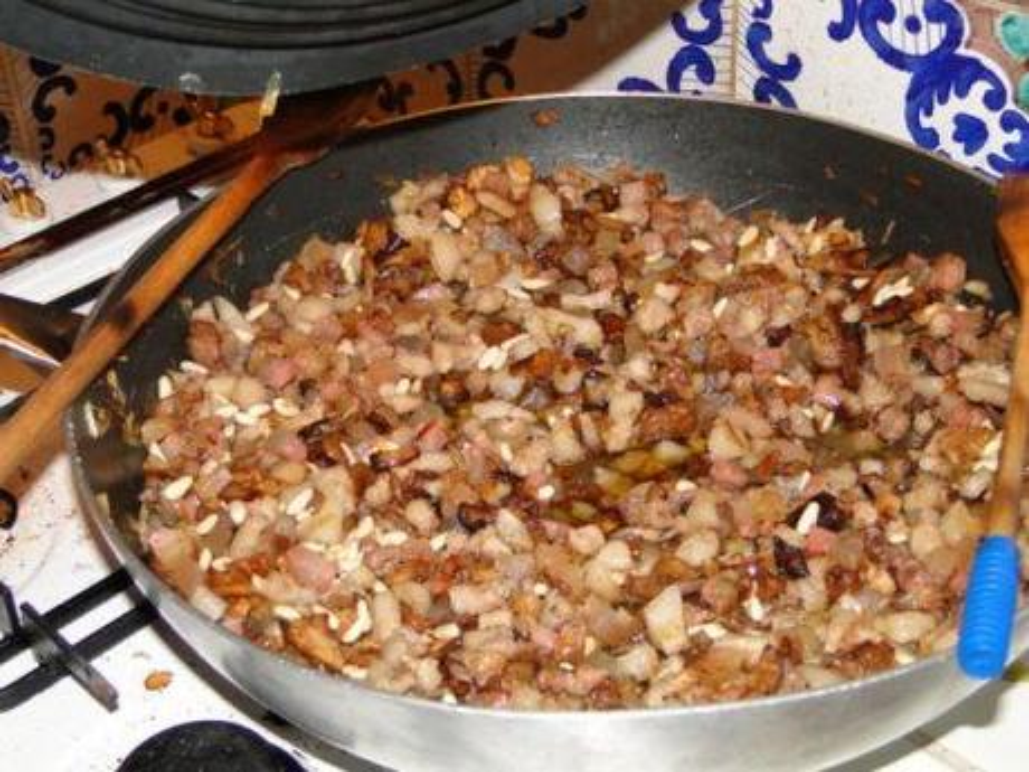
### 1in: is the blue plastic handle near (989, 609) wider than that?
Nope.

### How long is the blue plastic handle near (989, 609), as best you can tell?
Tip to tip, the blue plastic handle near (989, 609) measures about 1.5in.

